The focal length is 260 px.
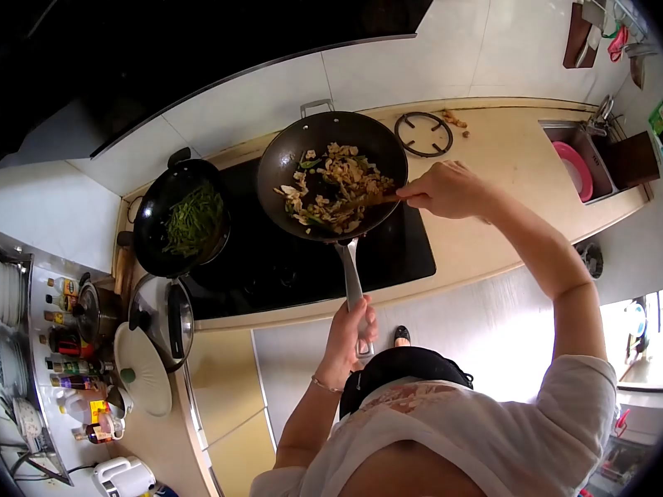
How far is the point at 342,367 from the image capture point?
0.366 meters

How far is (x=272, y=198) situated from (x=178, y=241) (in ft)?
0.965

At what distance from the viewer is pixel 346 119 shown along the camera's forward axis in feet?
1.836

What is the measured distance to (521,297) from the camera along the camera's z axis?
1.127 meters

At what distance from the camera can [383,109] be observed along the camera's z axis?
0.651 metres

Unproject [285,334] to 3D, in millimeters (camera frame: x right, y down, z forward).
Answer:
(-231, 441, 1238)

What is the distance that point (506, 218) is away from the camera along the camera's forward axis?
0.774 feet

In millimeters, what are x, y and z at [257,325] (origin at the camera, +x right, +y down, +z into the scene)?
(-177, 189, 584)

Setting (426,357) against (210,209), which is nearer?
(426,357)

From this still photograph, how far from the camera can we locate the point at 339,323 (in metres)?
0.387

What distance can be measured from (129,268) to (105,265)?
0.104 metres

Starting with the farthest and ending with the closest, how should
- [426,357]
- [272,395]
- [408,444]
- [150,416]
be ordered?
1. [272,395]
2. [150,416]
3. [426,357]
4. [408,444]

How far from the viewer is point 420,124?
665mm

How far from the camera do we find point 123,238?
70.3 centimetres

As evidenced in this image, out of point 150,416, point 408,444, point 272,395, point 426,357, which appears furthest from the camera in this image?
point 272,395

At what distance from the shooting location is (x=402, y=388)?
37.4 cm

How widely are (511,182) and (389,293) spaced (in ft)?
1.559

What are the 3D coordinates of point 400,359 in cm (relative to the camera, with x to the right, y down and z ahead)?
(14.0, 22.4, 47.0)

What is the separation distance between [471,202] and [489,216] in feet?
0.089

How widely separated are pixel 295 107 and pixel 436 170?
0.492 metres

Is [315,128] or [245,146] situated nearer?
[315,128]

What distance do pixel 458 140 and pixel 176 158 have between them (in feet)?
2.692
